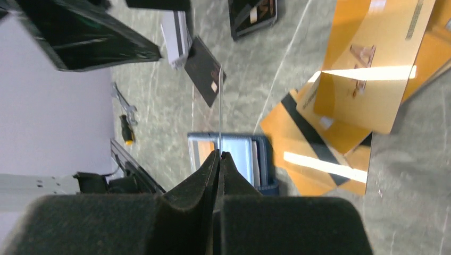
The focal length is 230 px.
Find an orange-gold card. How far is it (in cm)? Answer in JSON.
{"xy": [378, 30], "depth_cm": 13.8}
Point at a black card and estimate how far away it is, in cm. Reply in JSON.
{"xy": [202, 66], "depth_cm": 30.2}
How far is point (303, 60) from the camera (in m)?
0.189
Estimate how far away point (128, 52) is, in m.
0.189
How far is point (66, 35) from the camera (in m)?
0.177
